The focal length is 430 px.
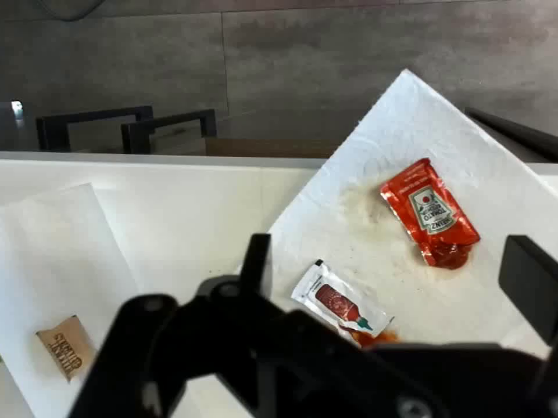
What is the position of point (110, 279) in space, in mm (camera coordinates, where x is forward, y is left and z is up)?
(382, 147, -62)

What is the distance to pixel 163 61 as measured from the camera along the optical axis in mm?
1237

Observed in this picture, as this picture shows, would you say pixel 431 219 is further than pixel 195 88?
No

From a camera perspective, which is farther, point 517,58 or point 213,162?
point 517,58

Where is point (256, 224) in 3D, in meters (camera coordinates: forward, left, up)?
(0.337, 0.017, -0.013)

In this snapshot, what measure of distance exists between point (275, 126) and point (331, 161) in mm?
923

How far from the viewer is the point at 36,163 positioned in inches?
14.50

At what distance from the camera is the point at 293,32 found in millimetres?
1120

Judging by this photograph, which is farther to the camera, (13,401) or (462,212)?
(13,401)

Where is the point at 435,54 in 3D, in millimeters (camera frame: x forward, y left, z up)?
(1033, -386, 382)

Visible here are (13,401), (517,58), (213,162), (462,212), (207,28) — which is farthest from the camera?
(207,28)

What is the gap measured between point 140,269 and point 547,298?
323mm

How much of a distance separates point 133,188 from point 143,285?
88mm

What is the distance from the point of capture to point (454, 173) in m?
0.287

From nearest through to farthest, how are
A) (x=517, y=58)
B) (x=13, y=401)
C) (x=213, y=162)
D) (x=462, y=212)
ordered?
(x=462, y=212)
(x=213, y=162)
(x=13, y=401)
(x=517, y=58)

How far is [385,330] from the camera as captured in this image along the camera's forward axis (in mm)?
325

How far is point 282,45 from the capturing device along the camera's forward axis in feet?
3.735

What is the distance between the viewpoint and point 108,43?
1.264 m

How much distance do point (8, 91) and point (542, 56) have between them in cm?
151.7

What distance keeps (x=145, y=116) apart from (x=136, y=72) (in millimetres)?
705

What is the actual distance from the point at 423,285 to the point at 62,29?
135.7 centimetres

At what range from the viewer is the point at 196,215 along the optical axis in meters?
0.348

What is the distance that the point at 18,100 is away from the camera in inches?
54.73
